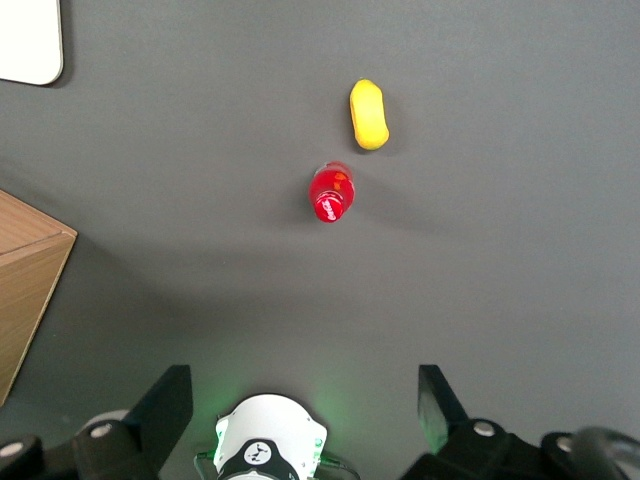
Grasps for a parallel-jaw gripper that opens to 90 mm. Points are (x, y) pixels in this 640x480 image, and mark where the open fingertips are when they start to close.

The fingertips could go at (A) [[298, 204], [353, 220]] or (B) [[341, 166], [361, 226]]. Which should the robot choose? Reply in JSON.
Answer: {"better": "A", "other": "slips"}

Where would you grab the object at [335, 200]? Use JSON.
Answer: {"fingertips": [[304, 215], [356, 192]]}

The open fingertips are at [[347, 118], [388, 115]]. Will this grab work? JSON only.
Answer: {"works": true}

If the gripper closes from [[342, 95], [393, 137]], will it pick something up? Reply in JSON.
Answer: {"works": true}

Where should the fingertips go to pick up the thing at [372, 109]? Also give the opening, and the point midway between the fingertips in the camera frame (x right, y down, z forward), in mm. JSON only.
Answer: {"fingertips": [[344, 120], [389, 110]], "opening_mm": 58, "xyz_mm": [53, -159, 489]}

